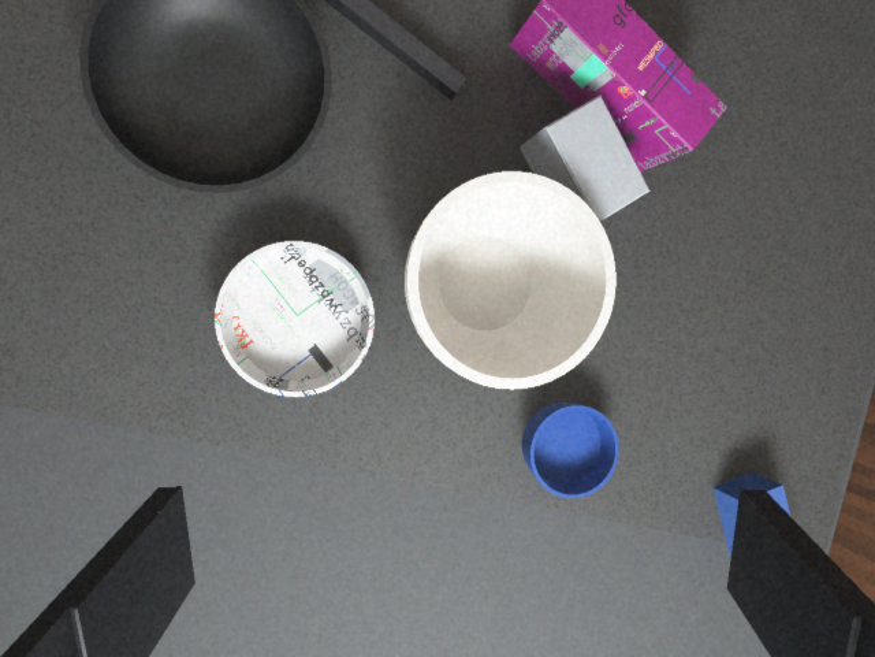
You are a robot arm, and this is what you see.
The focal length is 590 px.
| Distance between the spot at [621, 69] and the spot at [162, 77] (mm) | 196 millimeters |
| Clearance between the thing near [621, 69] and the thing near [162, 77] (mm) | 88 millimeters |
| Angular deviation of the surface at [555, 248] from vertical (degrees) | 27° |
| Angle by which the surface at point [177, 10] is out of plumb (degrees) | 49° |
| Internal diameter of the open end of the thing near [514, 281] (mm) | 80 millimeters |
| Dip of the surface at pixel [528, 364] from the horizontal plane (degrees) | 80° |
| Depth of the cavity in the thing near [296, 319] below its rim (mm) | 14 millimeters |
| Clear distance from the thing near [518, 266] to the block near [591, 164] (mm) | 5 millimeters |
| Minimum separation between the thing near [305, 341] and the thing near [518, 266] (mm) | 17 millimeters |
